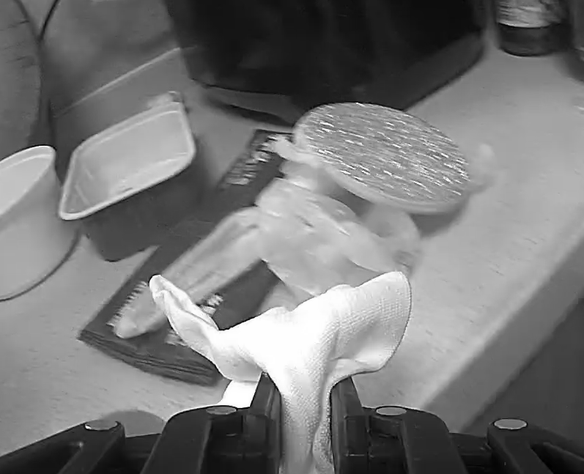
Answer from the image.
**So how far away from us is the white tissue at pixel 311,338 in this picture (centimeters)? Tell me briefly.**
13.0 cm or so.

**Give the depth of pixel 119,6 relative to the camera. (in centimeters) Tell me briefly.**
Depth: 66.2 cm.

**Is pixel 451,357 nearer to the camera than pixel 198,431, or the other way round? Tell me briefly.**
pixel 198,431

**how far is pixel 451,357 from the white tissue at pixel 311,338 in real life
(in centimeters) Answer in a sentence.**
They're about 15.0 cm apart.

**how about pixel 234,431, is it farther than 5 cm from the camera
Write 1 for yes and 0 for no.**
1

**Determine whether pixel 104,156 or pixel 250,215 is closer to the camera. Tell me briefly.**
Pixel 250,215, it seems.

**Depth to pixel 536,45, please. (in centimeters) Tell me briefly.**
Depth: 50.2 cm.

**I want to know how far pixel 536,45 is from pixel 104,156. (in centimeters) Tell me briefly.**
Straight line: 45.4 cm.

